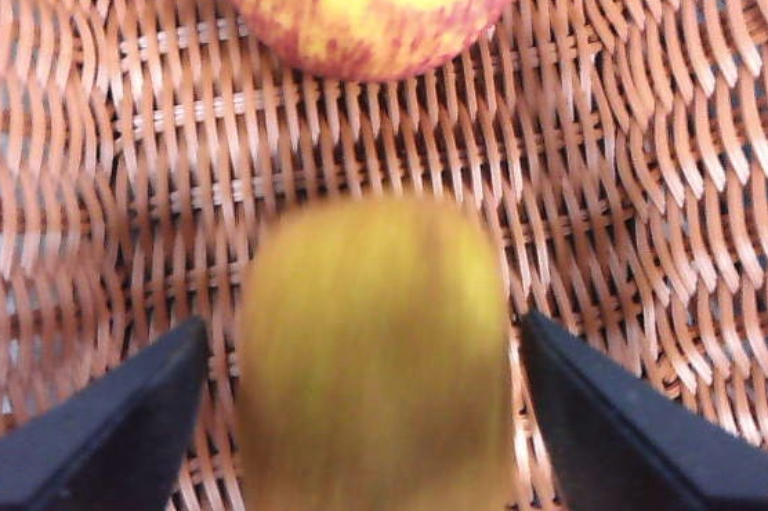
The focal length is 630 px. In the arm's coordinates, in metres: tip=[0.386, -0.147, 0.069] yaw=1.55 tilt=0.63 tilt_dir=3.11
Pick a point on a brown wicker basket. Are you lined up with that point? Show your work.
Brown wicker basket: at (115, 138)
Where the gripper would land if lowered vertically: (372, 331)
Error right in the picture ≈ -0.066 m
Error up in the picture ≈ 0.050 m
Picture right, in the arm's axes = (cos(yaw), sin(yaw)) = (cos(1.55), sin(1.55)) = (0.021, 1.000)
Picture up, in the arm's axes = (-sin(yaw), cos(yaw)) = (-1.000, 0.021)
Move = error right × picture right + error up × picture up = -0.066 × (0.021, 1.000) + 0.050 × (-1.000, 0.021) = (-0.051, -0.065) m
New position = tip + move = (0.386, -0.147) + (-0.051, -0.065) = (0.335, -0.212) m
Length of the move = √((-0.051)² + (-0.065)²) = 0.083 m
Lined up (within 0.02 m)? 0.083 ≥ 0.02, so no
